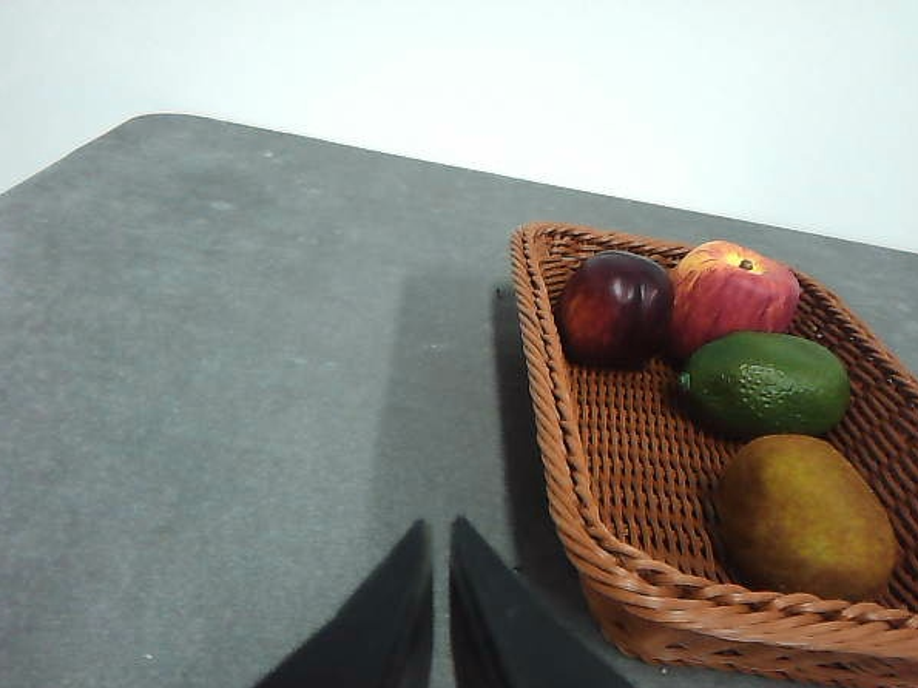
### If a flash went off at the camera, which object would its light reach last, the yellow-brown fruit or the dark purple fruit seen at 613,306?
1) the yellow-brown fruit 2) the dark purple fruit
2

### If a function returns true when its first argument is nearer the camera, does `check(the dark purple fruit seen at 613,306, the yellow-brown fruit)` return true?
1) yes 2) no
2

### Would a block dropped immediately to the image-right of the dark purple fruit seen at 613,306 crowd the space between the dark purple fruit seen at 613,306 and the yellow-brown fruit?
1) yes 2) no
1

### Along the camera's left-right direction, which way would the dark purple fruit seen at 613,306 have to move to get closer to the green fruit seen at 762,381: right or left?
1) right 2) left
1

